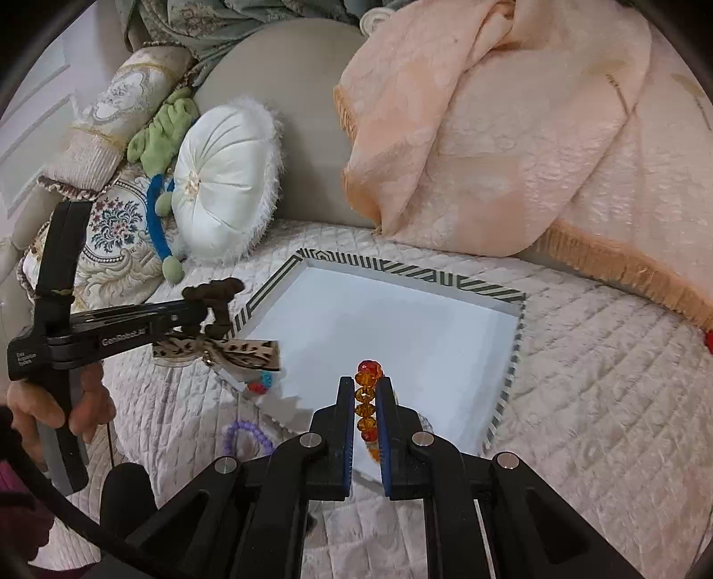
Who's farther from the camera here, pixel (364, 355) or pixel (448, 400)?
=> Pixel (364, 355).
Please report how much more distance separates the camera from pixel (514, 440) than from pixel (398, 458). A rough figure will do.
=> 13 centimetres.
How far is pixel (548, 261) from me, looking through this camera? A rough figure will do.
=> 31 centimetres.
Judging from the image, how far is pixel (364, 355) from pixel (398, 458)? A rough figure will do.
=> 23 centimetres.
